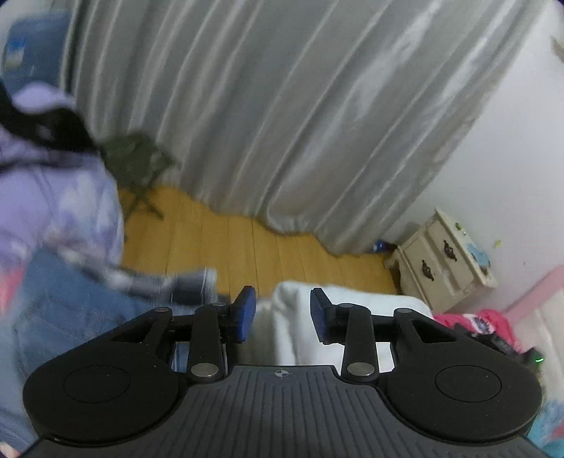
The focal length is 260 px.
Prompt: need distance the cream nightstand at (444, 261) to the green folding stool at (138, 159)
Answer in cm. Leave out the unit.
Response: 159.5

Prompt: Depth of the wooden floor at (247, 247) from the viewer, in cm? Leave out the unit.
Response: 128.0

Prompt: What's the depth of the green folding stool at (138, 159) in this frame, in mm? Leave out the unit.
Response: 877

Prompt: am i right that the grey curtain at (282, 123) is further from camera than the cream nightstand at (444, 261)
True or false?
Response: false

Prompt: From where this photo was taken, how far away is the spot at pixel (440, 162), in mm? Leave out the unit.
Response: 1304

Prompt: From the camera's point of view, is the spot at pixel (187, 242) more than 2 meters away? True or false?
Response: false

